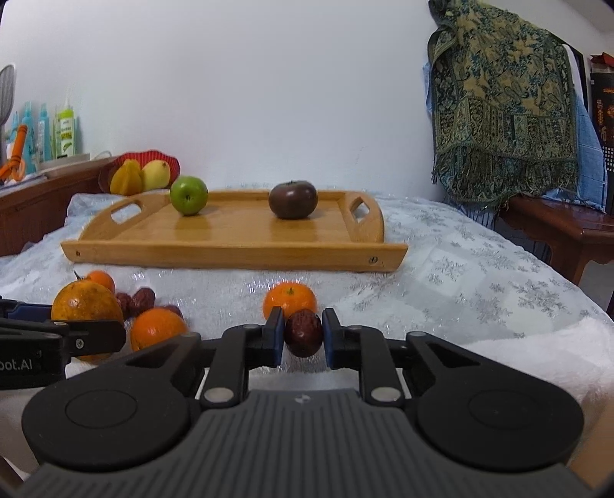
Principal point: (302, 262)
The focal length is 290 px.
**What are the camera-frame x, y, z coordinates of the green apple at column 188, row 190, in inches? The axes are x right, y down, z forward.**
(-6.5, -3.0, 15.1)

